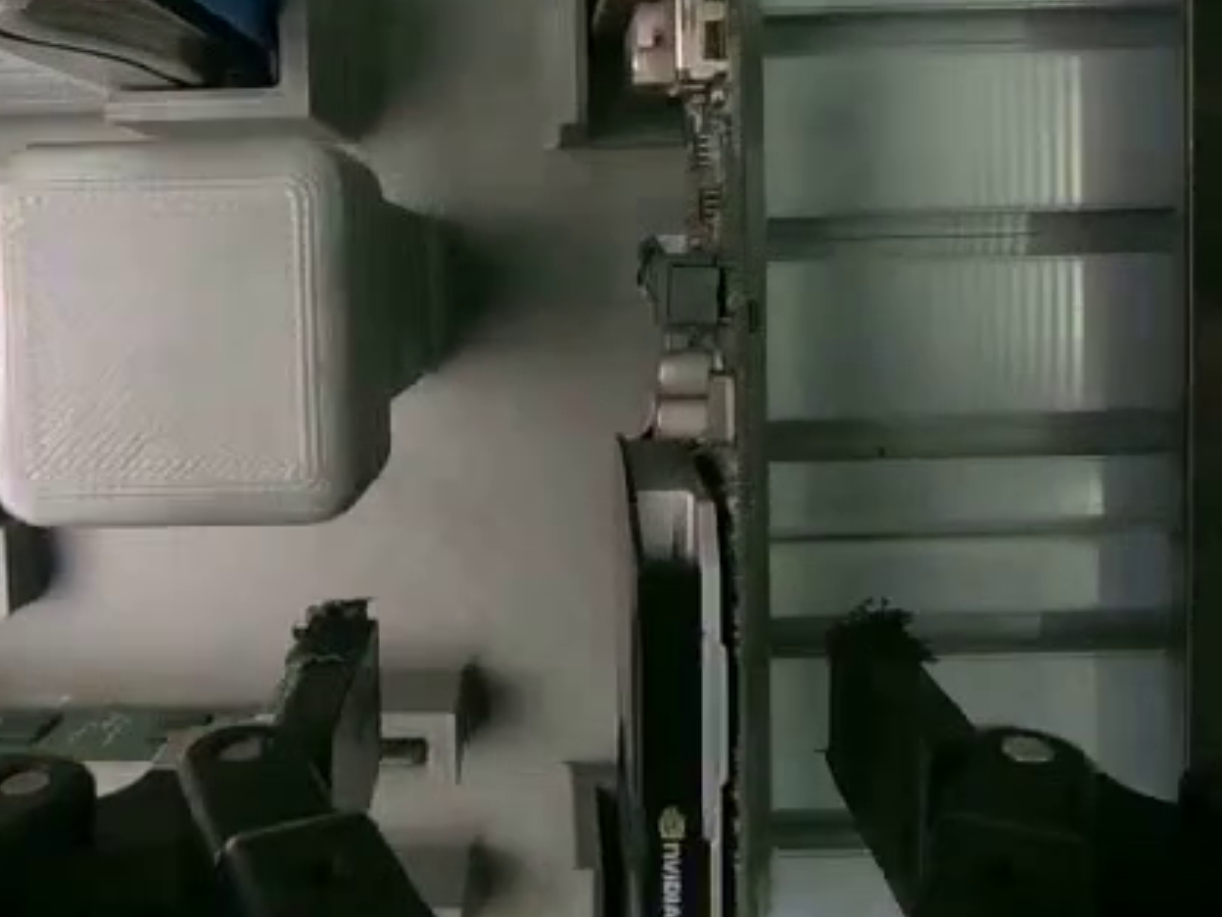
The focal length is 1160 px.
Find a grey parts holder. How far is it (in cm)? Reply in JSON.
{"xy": [212, 313], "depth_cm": 8.3}
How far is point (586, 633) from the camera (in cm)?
22.7
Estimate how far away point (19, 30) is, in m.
0.14
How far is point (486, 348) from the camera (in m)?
0.22
